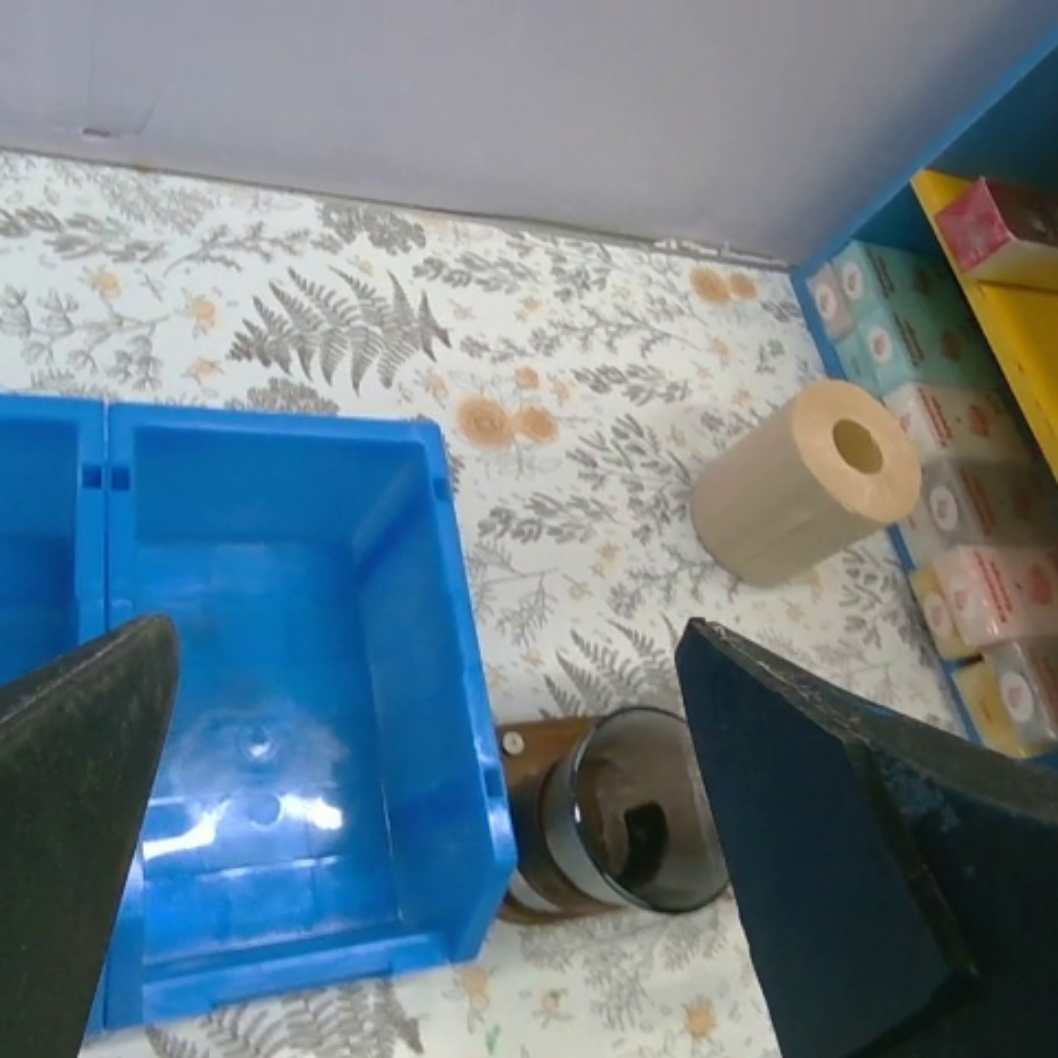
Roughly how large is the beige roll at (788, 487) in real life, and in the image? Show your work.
Actual size: about 14.7 cm
Edges: (699, 535), (901, 427)
Size in pixels = sqrt((901 - 699)^2 + (535 - 427)^2) = 229 px
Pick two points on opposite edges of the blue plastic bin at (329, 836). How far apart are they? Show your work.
Actual size: about 23.9 cm
Edges: (310, 987), (313, 420)
Size in pixels = sqrt((313 - 310)^2 + (987 - 420)^2) = 567 px
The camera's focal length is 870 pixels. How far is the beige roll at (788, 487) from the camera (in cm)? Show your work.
Depth = focal length * actual size / size in pixels = 870 * 14.7 / 229 = 55.8 cm
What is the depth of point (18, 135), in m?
0.54
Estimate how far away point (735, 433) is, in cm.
67.0
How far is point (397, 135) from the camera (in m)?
0.61
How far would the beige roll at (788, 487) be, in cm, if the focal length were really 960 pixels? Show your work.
Depth = focal length * actual size / size in pixels = 960 * 14.7 / 229 = 61.6 cm
